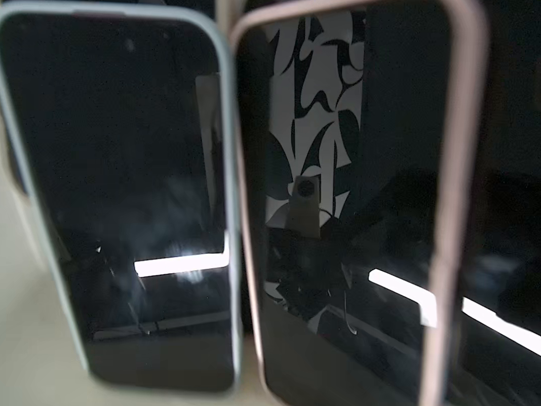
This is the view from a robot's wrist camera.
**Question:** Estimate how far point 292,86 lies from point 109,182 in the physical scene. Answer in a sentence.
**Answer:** In the real scene, point 109,182 and point 292,86 are separated by 74 millimeters, point to point.

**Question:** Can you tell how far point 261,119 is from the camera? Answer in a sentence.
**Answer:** Point 261,119 lies at roughly 123 millimeters from the camera.

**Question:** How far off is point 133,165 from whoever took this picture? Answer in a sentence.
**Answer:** The estimated depth of point 133,165 from the camera is 129 millimeters.

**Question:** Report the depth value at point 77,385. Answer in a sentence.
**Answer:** The z-distance from the camera to point 77,385 is 167 millimeters.

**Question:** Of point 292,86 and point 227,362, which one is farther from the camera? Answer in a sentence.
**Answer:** Of point 227,362 and point 292,86, the one farther from the camera is point 227,362.

